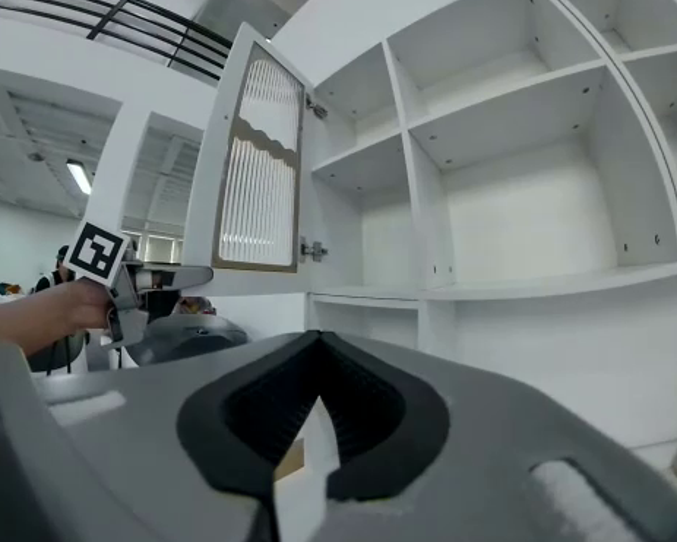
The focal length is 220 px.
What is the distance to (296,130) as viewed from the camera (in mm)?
487

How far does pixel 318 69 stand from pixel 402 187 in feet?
2.971

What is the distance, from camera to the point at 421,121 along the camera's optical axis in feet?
1.116

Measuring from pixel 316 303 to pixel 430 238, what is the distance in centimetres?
29.3

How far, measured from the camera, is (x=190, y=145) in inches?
58.26

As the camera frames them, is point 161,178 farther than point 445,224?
Yes

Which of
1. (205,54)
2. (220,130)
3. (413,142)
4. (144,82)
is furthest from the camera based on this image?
(205,54)

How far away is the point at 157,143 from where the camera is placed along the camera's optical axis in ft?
4.576

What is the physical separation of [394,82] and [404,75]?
0.118 m

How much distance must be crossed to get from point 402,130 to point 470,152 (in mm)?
189

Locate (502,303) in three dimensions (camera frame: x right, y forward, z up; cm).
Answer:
(37.7, 46.0, -8.6)

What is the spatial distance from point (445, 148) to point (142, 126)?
1.709m

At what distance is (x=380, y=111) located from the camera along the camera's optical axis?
2.124 ft

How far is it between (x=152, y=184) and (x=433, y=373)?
123.31 inches

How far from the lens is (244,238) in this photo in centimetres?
38.6

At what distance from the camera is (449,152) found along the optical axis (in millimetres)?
429

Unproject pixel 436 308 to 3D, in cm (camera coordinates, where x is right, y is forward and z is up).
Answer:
(17.5, 38.9, -7.1)

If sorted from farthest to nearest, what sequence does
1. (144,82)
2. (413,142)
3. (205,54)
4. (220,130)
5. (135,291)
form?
(205,54) > (144,82) > (413,142) > (220,130) > (135,291)

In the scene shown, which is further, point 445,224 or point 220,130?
point 445,224

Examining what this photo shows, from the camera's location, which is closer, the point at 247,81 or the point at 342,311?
the point at 247,81

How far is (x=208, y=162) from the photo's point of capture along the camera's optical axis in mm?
311

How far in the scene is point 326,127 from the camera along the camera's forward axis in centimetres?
59.3

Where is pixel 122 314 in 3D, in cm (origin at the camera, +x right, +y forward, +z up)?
(-25.9, 20.2, -6.6)
